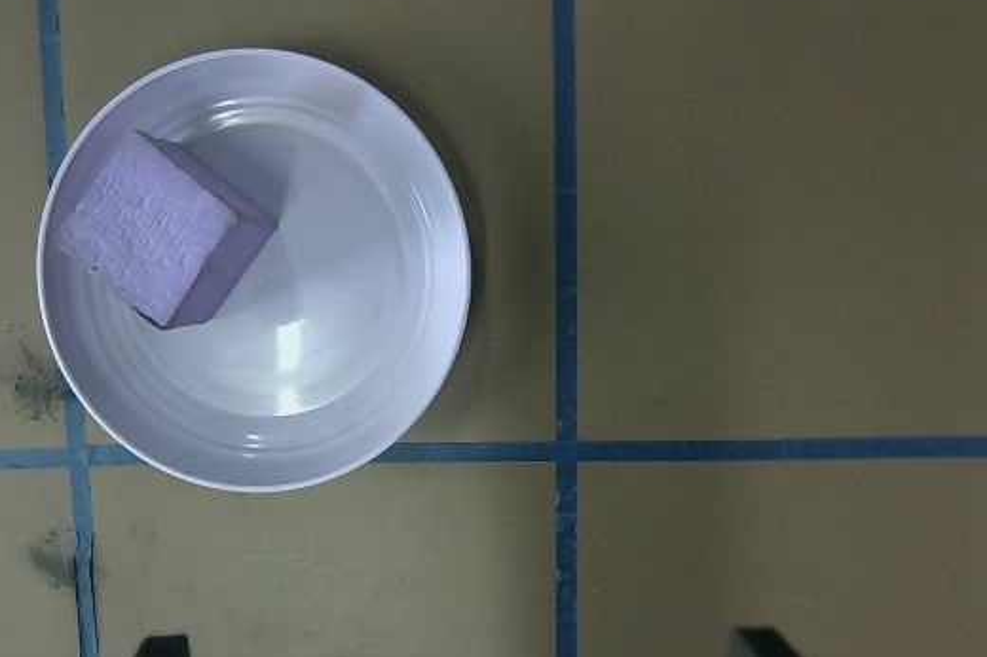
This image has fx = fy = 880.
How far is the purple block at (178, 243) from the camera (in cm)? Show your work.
True span ≈ 7.6 cm
Edge pixels: (97, 178), (232, 286)
Span in pixels = √((232 − 97)² + (286 − 178)²) = 173 px
Distance = focal length × true span ÷ span in pixels = 880 × 7.6 ÷ 173 = 38.7 cm
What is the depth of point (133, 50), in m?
0.416
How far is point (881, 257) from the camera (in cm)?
39.3
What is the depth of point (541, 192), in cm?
40.4
